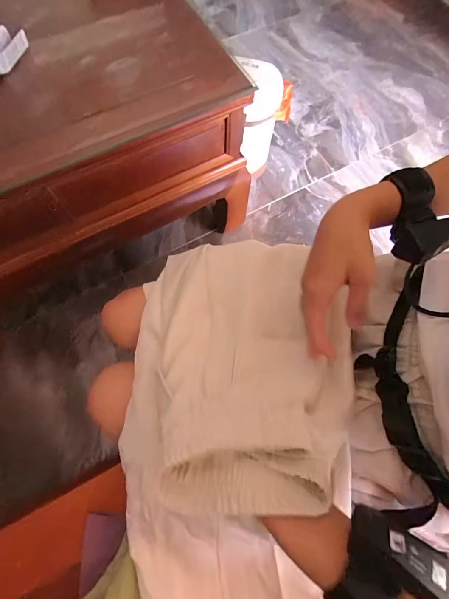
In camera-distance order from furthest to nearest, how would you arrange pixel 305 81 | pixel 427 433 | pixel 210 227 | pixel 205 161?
1. pixel 305 81
2. pixel 210 227
3. pixel 205 161
4. pixel 427 433

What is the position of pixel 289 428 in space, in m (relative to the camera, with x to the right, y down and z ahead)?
(0.059, 0.110, 0.311)

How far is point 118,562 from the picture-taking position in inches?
17.48

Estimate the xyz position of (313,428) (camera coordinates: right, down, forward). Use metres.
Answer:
(0.088, 0.120, 0.339)

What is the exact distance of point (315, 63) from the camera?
123.5 cm

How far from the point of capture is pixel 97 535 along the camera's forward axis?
1.534 ft

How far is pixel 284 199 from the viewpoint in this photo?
1.06 metres

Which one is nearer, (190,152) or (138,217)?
(190,152)

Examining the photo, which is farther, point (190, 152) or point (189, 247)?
point (189, 247)

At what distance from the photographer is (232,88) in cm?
53.4

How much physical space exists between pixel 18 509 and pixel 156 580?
0.53 meters

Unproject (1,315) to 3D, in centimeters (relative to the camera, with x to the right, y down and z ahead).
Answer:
(-58.2, 2.5, 87.2)

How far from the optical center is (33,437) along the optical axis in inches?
33.46

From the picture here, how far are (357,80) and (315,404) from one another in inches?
56.00

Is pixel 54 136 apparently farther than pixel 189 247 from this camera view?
No

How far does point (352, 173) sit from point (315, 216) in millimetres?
242

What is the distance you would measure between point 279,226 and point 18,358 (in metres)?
0.83

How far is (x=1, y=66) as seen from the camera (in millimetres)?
497

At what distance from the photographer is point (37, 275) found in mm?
891

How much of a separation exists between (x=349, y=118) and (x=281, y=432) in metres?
1.28

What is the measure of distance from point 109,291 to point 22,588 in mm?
657

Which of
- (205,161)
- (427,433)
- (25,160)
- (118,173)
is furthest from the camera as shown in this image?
(205,161)

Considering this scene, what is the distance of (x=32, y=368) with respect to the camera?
89.3 cm
